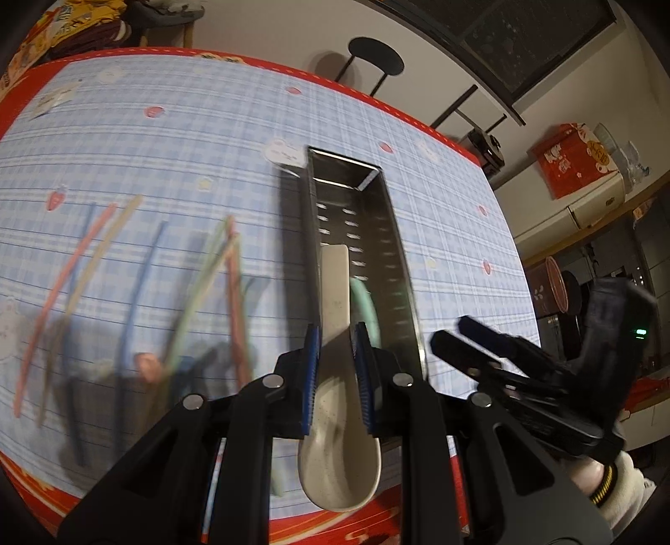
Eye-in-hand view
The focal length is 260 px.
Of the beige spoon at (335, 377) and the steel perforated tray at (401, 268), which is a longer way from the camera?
The steel perforated tray.
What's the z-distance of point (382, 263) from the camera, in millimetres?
269mm.
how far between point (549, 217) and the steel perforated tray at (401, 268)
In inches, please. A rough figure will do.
68in.
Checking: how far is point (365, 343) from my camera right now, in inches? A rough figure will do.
4in.
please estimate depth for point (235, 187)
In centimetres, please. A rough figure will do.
23cm.
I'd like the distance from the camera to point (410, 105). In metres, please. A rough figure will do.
1.19m.
